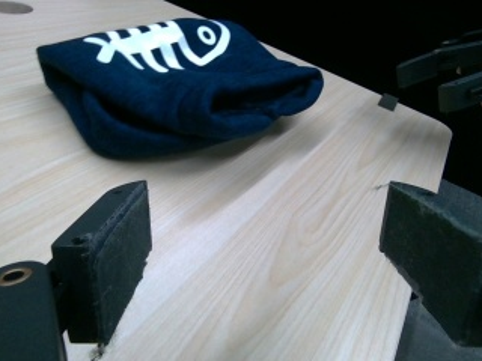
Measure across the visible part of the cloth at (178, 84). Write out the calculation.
True span ~ 20.2 cm
Edges: (63, 106), (294, 63)
Span in the image = sqrt((294 - 63)**2 + (106 - 63)**2) = 235 px
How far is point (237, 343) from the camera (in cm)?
15.3
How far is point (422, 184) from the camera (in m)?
0.29
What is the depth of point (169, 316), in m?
0.16
